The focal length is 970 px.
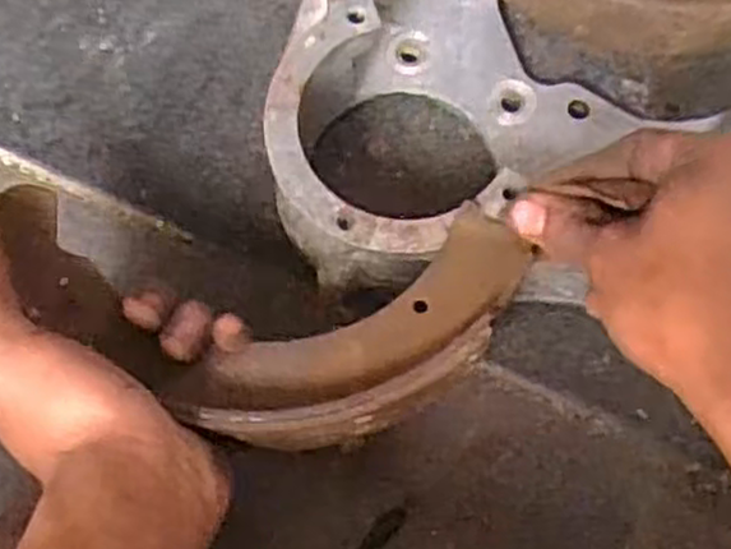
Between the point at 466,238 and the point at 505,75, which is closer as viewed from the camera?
the point at 466,238

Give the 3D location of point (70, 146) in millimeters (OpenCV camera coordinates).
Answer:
(-151, -66, 495)

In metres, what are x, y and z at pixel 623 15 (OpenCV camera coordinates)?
(0.126, -0.127, 0.474)

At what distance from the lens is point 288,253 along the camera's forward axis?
47.3cm

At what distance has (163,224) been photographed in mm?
481

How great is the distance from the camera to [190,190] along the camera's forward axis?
0.486 meters

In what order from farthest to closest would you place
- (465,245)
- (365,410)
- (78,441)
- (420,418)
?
(420,418), (465,245), (365,410), (78,441)

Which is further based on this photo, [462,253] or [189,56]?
[189,56]

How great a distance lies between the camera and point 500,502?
0.441m

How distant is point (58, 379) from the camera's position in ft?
1.076

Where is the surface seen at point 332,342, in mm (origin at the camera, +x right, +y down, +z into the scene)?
(-13, 27, 383)

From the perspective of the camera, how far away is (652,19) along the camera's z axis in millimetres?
472

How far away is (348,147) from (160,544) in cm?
23.6

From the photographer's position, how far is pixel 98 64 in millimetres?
506

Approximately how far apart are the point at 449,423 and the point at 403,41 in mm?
197

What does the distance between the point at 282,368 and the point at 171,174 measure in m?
0.156

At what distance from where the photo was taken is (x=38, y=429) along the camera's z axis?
0.326m

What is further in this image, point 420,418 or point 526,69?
point 526,69

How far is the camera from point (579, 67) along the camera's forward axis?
0.507 metres

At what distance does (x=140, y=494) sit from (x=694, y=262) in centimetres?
19.4

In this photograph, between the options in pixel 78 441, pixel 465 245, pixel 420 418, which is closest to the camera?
pixel 78 441

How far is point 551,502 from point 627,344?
146 mm

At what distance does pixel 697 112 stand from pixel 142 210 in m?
0.286
